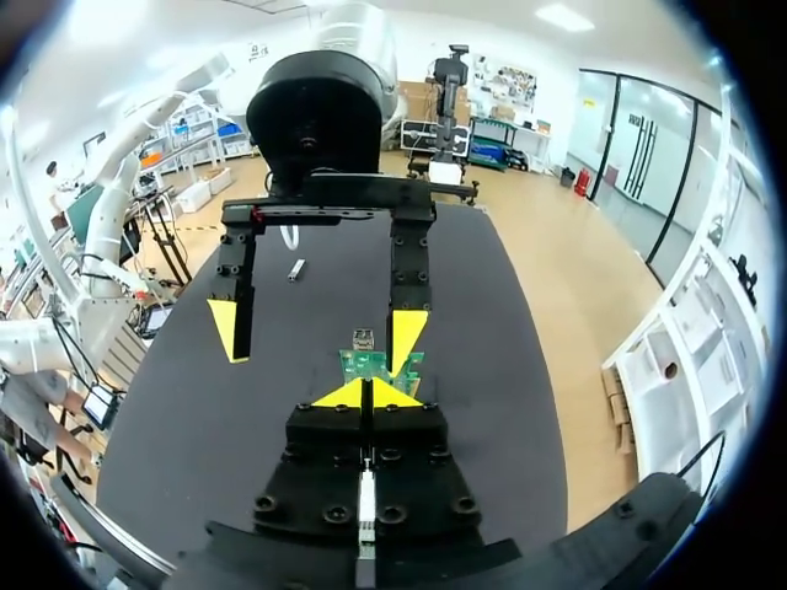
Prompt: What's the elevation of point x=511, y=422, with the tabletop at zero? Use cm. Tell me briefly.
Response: Its height is 0 centimetres.

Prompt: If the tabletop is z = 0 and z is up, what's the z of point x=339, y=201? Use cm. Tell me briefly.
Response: It's 25 centimetres up.

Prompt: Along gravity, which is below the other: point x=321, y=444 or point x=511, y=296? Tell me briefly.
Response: It's point x=511, y=296.

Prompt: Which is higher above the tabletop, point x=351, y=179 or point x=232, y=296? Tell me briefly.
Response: Point x=351, y=179 is higher.

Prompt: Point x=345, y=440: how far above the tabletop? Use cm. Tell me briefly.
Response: Its height is 23 centimetres.

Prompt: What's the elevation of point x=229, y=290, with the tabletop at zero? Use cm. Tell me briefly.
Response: Its height is 22 centimetres.

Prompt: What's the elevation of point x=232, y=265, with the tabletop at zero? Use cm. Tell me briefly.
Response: It's 23 centimetres up.

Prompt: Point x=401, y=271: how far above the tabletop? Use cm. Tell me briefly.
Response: It's 22 centimetres up.

